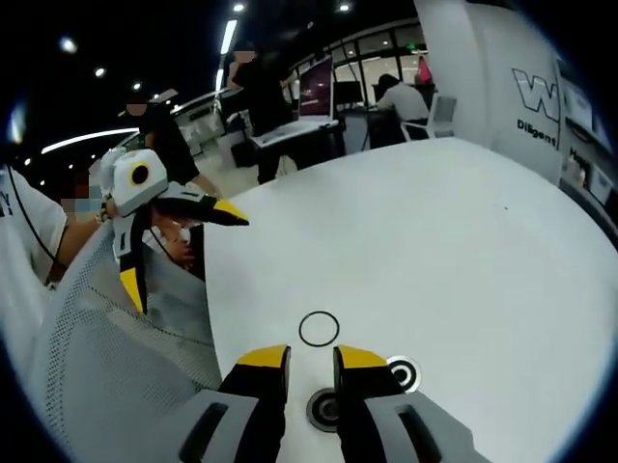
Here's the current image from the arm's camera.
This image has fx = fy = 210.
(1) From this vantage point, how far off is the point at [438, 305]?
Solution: ~19.7 cm
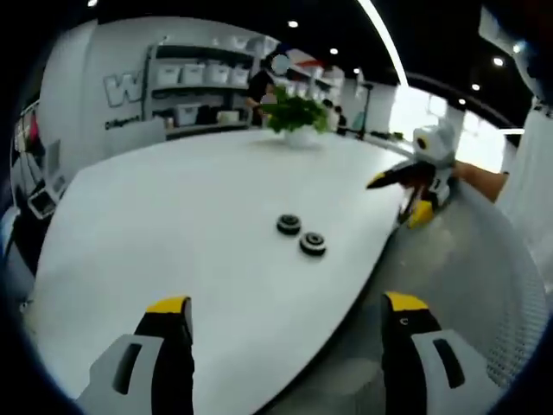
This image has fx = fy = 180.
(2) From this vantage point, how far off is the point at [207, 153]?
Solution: ~69.2 cm
